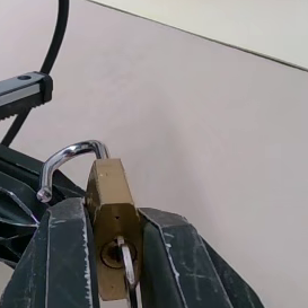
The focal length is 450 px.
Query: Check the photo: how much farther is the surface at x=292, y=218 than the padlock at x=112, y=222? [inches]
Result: 5.5
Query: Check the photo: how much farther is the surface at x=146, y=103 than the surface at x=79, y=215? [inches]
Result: 9.0
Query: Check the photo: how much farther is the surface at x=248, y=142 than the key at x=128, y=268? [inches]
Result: 7.2
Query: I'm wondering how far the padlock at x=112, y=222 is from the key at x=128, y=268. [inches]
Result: 0.4
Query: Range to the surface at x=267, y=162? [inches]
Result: 10.5
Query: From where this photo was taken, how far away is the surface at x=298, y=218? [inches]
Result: 9.4
